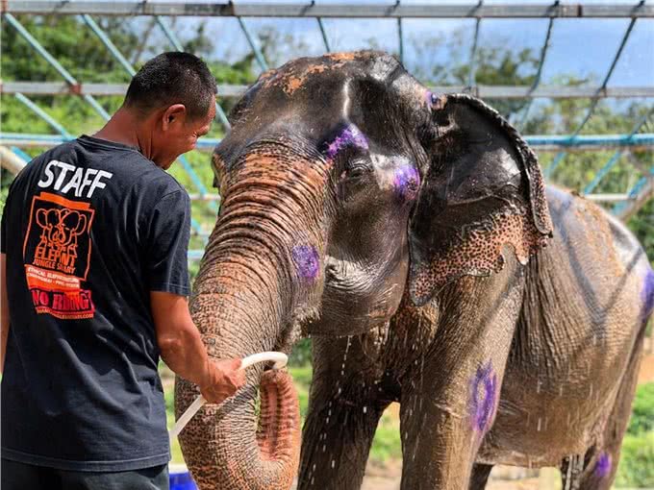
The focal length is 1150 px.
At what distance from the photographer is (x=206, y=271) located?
2895 mm

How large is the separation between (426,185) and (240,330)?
47.0 inches

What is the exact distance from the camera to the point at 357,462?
4.24 metres

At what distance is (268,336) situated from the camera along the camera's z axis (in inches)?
115

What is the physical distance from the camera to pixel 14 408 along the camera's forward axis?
2.26 metres

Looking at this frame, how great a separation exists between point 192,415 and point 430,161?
1.54 m

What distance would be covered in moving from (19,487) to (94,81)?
16472mm

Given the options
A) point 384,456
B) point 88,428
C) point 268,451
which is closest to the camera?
point 88,428

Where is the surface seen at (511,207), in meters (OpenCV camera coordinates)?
(0.61, -0.13, 3.79)

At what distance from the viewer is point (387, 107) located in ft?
11.6

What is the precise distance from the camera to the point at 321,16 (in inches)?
255

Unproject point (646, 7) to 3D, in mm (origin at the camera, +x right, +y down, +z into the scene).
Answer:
(1715, -1277, 6184)

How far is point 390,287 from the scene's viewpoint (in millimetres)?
3535

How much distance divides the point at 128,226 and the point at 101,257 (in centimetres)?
8

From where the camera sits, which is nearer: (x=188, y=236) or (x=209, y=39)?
(x=188, y=236)

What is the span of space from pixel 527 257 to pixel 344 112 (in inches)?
33.4

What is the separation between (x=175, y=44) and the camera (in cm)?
694

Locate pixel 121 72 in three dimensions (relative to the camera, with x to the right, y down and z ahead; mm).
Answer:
(-3251, -2733, 18250)

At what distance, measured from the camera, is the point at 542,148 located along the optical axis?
7.99 m

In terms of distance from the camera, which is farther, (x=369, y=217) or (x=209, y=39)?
(x=209, y=39)

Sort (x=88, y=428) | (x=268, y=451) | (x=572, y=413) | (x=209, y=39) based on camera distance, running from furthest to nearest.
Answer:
(x=209, y=39), (x=572, y=413), (x=268, y=451), (x=88, y=428)

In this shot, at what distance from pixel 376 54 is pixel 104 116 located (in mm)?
4467

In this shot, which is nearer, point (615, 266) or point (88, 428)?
point (88, 428)
